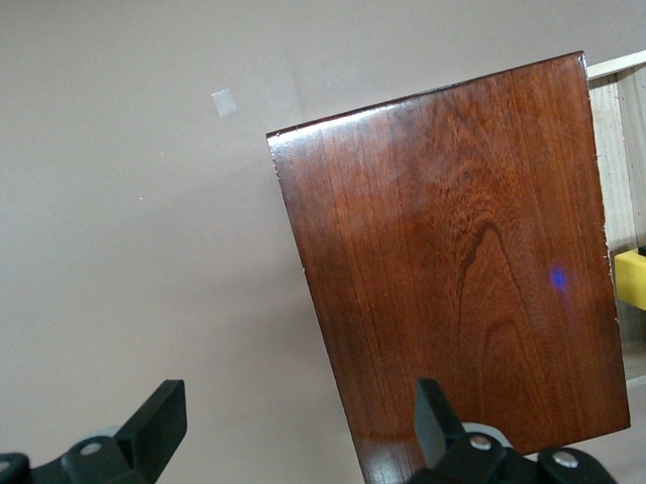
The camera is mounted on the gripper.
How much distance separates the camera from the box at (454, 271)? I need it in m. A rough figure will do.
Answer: 0.33
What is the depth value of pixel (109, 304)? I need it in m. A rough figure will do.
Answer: 0.54
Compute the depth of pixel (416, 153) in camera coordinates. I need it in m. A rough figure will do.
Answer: 0.31
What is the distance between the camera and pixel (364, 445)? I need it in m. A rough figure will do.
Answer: 0.36
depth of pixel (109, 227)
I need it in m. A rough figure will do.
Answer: 0.52
